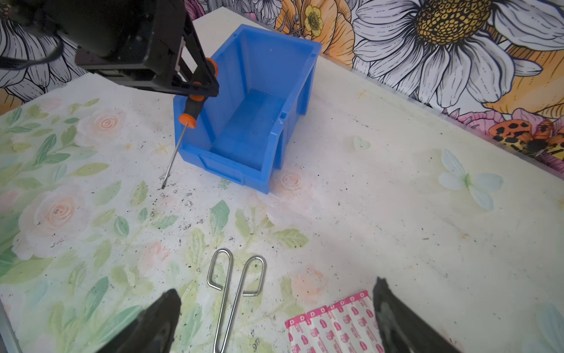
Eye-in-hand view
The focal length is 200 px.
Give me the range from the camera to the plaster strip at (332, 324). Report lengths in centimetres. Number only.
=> 24.7
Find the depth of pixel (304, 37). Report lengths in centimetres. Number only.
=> 54.4
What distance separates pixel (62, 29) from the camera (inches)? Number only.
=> 4.6
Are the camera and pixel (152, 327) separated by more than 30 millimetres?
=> yes
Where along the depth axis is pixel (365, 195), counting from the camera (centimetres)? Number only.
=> 32.6
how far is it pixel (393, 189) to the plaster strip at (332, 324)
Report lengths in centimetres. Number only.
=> 21.7
